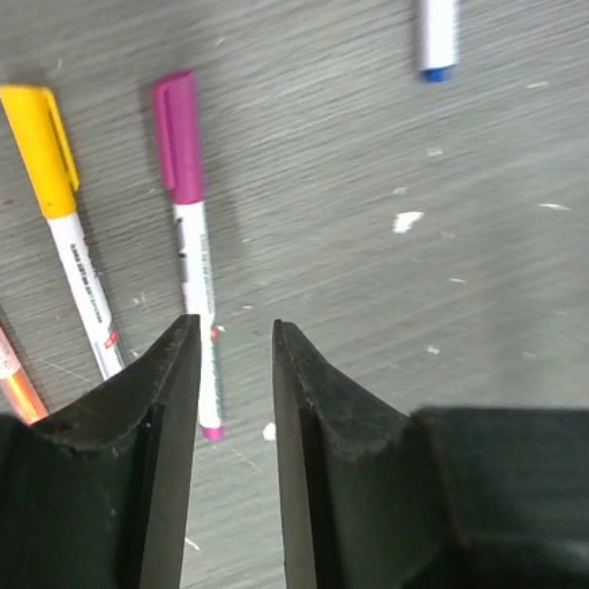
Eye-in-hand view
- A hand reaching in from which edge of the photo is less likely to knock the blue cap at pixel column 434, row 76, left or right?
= left
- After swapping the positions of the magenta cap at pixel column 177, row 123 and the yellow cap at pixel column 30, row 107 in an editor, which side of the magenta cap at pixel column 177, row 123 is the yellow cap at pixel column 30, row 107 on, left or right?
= right
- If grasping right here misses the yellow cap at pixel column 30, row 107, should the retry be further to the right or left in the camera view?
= left
